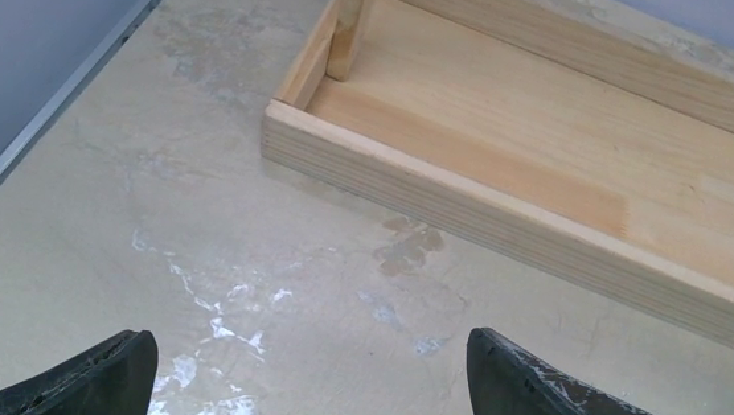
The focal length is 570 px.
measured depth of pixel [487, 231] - 0.43 meters
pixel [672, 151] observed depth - 0.53 meters
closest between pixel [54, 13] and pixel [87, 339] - Pixel [87, 339]
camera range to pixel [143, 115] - 0.44 meters
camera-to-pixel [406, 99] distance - 0.50 meters
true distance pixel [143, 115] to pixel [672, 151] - 0.46 meters
